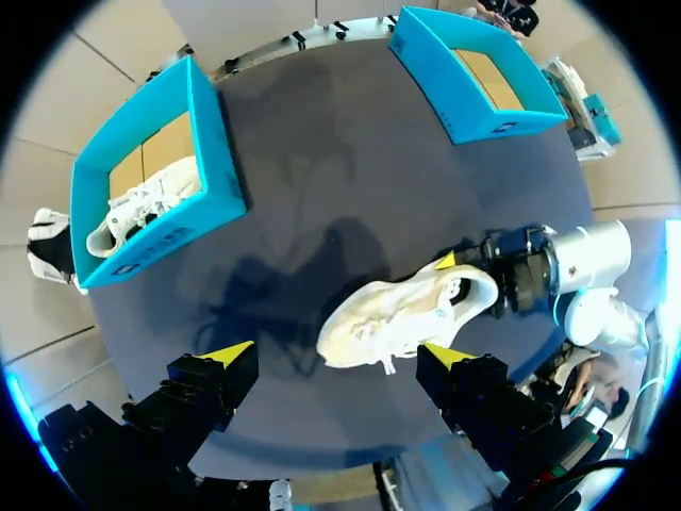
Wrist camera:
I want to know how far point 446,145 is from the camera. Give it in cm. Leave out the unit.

36.2

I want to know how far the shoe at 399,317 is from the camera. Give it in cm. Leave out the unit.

27.5

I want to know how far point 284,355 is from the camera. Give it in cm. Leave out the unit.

36.7

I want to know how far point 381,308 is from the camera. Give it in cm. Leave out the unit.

31.2

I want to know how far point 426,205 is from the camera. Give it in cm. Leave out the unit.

36.6

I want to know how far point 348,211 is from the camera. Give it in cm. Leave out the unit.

35.9

